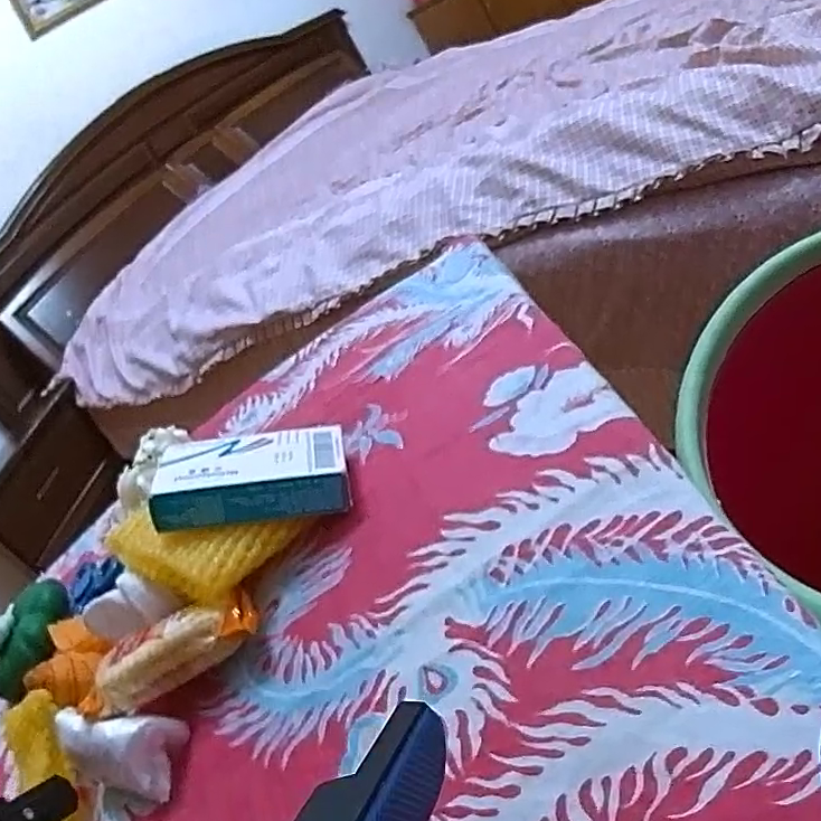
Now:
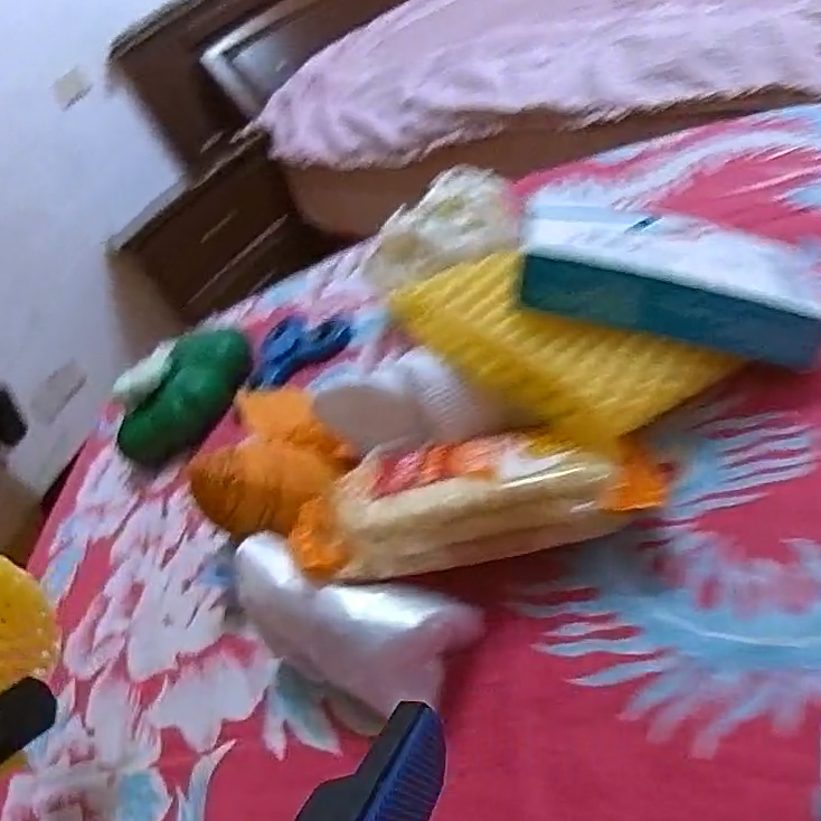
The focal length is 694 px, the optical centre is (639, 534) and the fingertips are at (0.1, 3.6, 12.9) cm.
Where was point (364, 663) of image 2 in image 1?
[121, 763]
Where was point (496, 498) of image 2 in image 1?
[163, 647]
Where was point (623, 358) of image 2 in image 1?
[218, 544]
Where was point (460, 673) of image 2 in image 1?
[181, 760]
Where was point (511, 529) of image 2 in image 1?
[178, 664]
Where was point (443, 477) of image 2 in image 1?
[141, 643]
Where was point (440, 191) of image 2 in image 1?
[144, 451]
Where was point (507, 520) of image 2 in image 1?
[174, 659]
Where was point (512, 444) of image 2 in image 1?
[176, 614]
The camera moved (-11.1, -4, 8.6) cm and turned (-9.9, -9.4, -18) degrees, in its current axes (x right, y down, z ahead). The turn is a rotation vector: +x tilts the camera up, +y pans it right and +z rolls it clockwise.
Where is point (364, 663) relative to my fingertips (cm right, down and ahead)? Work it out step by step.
Match in image 1: (121, 763)
Lens distortion: too large to triangulate
Depth ≈ 15.1 cm
Right of the camera ≈ -6.4 cm
Down from the camera ≈ 3.0 cm
Offset = (right, down, depth) - fingertips = (-6.4, 3.0, 15.1) - (0.1, 3.6, 12.9) = (-6.5, -0.6, 2.2) cm
Is that point where the fingertips would close? no
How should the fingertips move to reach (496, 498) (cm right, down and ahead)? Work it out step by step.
Match in image 1: (163, 647)
Lens distortion: too large to triangulate
Depth ≈ 15.9 cm
Right of the camera = (x - centre x) · depth / focal length = (496 - 639) · 15.9 / 694 = -3.3 cm
Down from the camera = (y - centre y) · depth / focal length = (498 - 534) · 15.9 / 694 = -0.8 cm
Offset = (right, down, depth) - fingertips = (-3.3, -0.8, 15.9) - (0.1, 3.6, 12.9) = (-3.4, -4.4, 3.0) cm
Is that point where the fingertips would close? no
